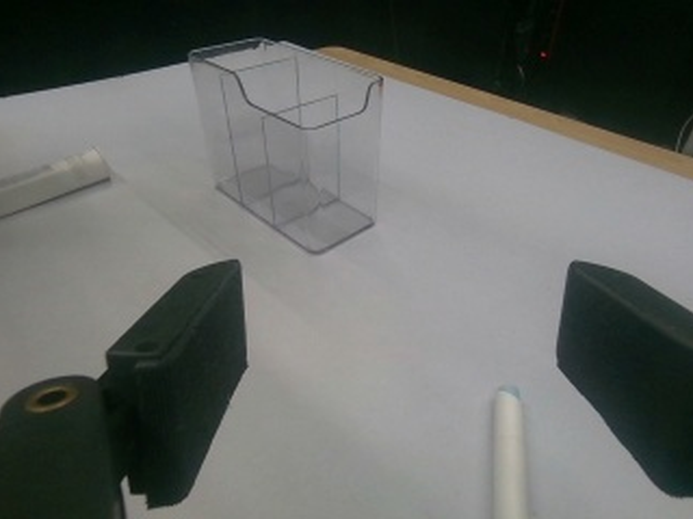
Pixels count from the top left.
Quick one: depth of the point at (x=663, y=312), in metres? Around 0.073 metres
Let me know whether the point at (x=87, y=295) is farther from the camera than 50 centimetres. No
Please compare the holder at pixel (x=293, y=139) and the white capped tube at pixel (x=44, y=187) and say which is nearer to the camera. The holder
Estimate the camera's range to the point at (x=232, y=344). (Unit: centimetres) Around 8.9 centimetres
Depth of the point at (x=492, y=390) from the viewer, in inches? Around 8.8 inches
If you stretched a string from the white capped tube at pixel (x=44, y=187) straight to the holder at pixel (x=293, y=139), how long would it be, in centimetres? Around 21.2 centimetres
